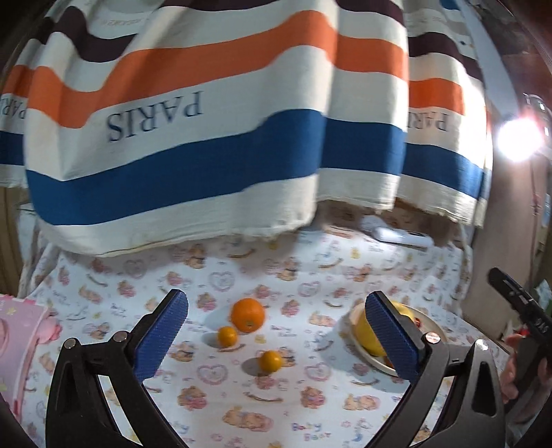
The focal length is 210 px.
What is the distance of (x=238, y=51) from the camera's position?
0.588 ft

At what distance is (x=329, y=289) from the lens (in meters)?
0.327

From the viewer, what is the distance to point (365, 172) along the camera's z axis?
0.789 ft

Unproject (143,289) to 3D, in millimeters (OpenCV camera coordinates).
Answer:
(-200, 91, 268)

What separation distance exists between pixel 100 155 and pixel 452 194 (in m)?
0.525

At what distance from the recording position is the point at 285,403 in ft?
0.570

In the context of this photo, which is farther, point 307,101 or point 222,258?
point 222,258

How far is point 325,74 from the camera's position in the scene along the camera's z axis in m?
0.180

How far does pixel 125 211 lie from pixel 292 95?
21.8cm

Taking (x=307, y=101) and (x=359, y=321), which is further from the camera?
(x=359, y=321)

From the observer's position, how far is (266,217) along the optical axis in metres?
0.189

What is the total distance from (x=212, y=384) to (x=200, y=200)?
0.685 feet

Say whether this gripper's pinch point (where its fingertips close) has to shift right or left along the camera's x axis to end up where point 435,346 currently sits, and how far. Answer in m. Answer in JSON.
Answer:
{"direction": "right", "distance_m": 0.059}

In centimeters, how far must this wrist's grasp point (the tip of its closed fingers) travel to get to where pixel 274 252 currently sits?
16.4

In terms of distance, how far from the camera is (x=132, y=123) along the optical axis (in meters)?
0.186

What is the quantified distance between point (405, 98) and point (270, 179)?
0.236m

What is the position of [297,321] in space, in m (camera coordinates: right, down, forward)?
(0.037, 0.149, 0.323)

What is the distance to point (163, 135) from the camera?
20.0 centimetres

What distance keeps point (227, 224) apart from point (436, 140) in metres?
0.366

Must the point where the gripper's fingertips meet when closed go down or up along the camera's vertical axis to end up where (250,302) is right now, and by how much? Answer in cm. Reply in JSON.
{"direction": "down", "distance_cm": 6.6}

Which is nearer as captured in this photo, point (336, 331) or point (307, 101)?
point (307, 101)

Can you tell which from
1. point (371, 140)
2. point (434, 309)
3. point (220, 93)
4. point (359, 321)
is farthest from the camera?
point (434, 309)

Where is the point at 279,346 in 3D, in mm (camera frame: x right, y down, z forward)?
(7, 164, 266)

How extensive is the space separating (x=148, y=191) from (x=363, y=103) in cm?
28.2

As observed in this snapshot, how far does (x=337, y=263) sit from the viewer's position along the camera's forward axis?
31.3cm

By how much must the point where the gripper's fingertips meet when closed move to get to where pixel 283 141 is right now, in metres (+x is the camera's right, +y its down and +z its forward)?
(0.008, -0.114, 0.046)

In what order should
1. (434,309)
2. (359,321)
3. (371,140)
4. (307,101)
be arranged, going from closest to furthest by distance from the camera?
(307,101), (371,140), (359,321), (434,309)
